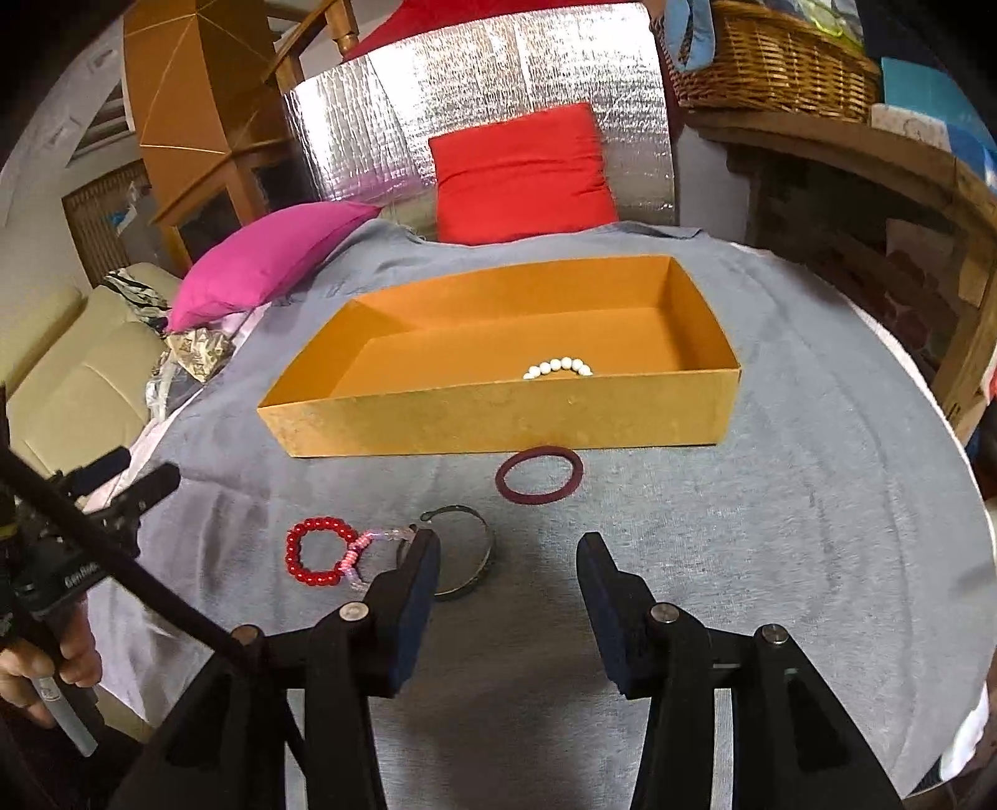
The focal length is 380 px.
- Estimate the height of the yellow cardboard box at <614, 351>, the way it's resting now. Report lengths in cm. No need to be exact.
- 6 cm
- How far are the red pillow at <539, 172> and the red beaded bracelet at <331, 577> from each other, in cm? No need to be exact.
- 85 cm
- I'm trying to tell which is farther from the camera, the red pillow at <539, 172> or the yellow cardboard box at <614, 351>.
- the red pillow
